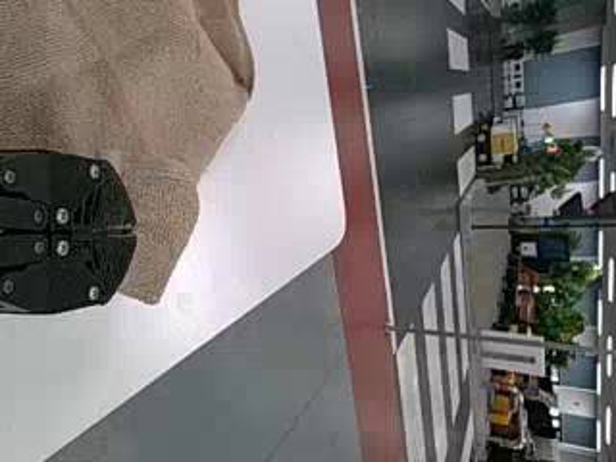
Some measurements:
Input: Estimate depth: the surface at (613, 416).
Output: 38.2 ft
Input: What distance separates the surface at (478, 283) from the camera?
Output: 24.8 ft
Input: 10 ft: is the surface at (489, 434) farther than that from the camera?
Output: yes
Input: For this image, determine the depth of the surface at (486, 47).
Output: 33.3 ft
